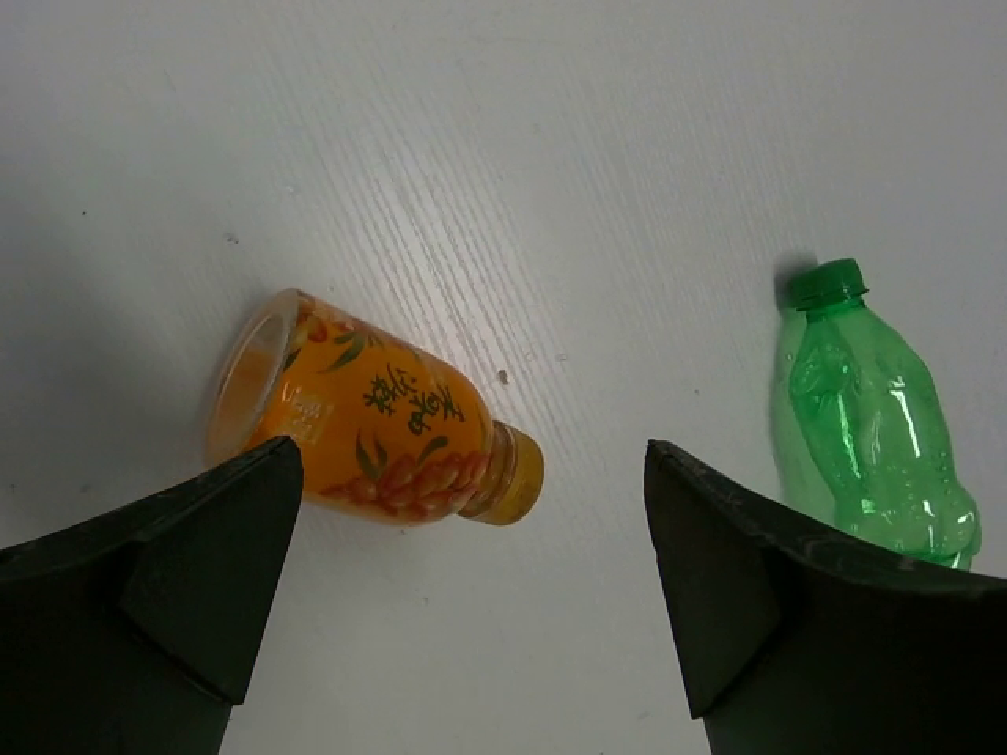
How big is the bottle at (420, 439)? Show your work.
Real size: about 12.2 cm
Edges: (226, 366), (539, 484)
Apparent size = sqrt((539 - 226)^2 + (484 - 366)^2) = 335 px
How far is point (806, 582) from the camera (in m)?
0.072
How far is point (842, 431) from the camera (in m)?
0.299
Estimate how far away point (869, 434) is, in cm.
29.3
